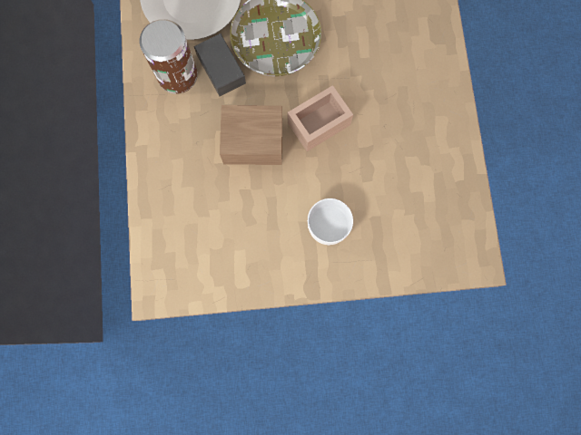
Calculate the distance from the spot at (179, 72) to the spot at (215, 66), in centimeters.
6.9

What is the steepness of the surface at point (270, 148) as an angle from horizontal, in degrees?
0

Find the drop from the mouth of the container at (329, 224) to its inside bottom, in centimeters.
3.5

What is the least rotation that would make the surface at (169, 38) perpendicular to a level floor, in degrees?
90

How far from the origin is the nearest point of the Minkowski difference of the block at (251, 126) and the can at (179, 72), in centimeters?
7.5

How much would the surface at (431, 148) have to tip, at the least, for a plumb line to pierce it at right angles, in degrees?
0

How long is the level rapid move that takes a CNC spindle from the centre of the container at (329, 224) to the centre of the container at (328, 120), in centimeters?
16.8

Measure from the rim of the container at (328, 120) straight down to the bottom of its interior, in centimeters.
3.6

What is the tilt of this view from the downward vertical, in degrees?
12

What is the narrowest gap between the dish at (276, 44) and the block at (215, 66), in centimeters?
0.5

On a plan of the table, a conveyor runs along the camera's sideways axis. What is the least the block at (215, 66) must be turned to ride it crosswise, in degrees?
28

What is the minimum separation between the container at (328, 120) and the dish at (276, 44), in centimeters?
5.8

